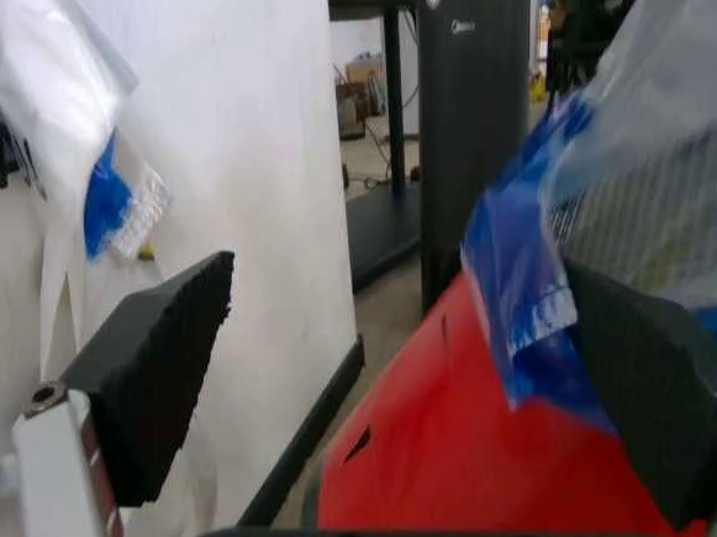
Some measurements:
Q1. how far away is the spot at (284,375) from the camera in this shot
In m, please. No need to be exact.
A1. 0.59 meters.

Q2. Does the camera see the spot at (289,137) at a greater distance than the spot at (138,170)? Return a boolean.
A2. True

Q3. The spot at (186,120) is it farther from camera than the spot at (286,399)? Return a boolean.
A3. False

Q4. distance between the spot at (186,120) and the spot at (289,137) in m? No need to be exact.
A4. 0.18 meters.

